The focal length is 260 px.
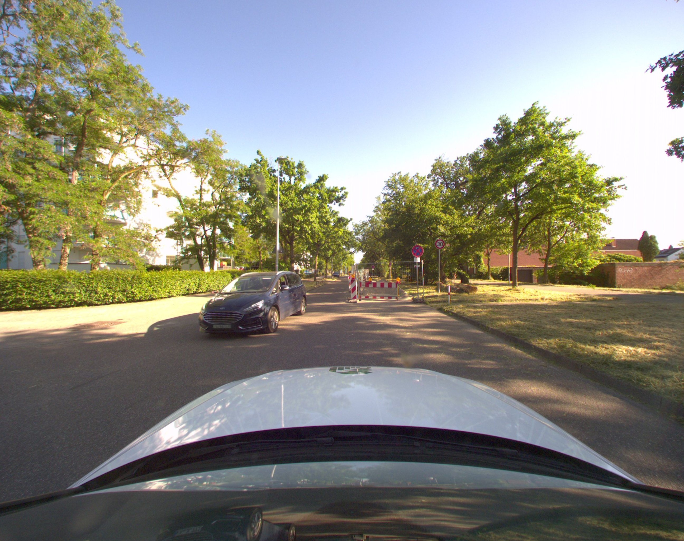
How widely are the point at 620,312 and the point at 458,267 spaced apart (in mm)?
18601

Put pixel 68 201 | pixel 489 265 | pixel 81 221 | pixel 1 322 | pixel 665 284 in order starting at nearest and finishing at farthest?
pixel 1 322, pixel 68 201, pixel 81 221, pixel 665 284, pixel 489 265

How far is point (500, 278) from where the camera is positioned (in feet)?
121

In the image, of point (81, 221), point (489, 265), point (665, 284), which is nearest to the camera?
point (81, 221)

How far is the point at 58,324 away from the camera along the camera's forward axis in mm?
8171

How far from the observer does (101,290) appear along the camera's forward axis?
1137 centimetres

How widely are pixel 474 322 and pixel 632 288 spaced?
19.1 metres

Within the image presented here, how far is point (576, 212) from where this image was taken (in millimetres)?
15512

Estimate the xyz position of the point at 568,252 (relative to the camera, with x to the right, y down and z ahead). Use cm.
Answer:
(2155, -161, 2494)

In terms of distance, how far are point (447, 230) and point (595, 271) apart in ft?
53.0

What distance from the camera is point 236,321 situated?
6503 mm

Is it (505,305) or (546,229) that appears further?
(546,229)

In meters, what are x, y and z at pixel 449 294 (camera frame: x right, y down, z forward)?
(5.39, 1.36, 13.51)

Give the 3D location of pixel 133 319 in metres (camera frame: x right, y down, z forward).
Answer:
(-7.37, 1.72, 8.84)

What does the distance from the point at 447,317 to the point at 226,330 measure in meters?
6.81

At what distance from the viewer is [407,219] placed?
20.9 m

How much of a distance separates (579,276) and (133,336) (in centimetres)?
3404

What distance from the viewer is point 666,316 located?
281 inches

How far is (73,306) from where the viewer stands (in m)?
11.2

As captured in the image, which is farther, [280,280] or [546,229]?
[546,229]

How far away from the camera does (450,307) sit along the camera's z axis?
9690mm

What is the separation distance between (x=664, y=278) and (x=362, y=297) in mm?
26609

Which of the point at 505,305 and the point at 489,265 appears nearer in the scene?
the point at 505,305
